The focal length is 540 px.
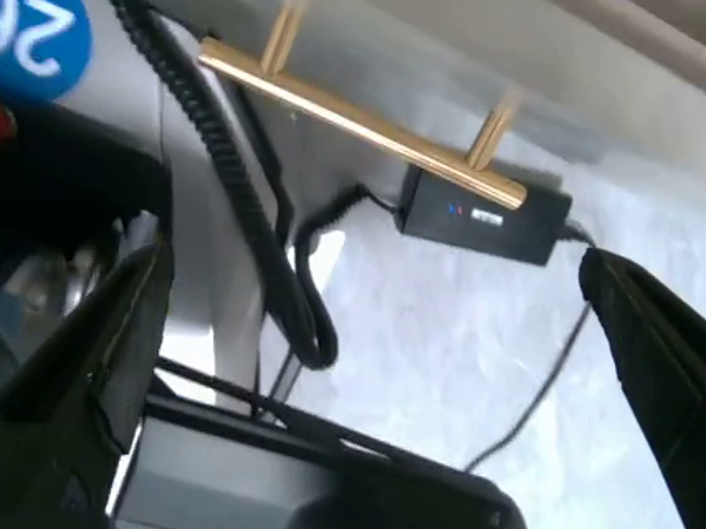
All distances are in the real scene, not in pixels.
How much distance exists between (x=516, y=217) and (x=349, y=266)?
0.730ft

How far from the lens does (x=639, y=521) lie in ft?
3.33

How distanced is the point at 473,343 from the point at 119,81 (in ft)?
1.91

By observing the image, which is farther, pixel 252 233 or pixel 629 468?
pixel 629 468

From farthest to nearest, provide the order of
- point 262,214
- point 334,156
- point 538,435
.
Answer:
point 538,435 → point 334,156 → point 262,214

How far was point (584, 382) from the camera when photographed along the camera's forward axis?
841 mm

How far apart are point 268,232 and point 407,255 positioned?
29.2cm

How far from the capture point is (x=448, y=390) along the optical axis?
0.84 m

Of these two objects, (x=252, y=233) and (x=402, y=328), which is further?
(x=402, y=328)

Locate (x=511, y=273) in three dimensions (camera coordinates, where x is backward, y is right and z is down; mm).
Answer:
(-745, 213, 12)

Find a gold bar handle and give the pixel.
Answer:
(361, 123)

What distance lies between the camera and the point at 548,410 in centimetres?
86.4

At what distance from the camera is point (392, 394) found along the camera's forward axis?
0.83 m

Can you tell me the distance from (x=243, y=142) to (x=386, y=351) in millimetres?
438

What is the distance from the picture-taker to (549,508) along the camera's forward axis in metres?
0.98

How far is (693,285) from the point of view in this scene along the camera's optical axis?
78.7 centimetres

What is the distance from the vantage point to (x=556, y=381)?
836 millimetres

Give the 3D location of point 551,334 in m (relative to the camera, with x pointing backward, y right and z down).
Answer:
(-0.795, 0.285, 0.102)
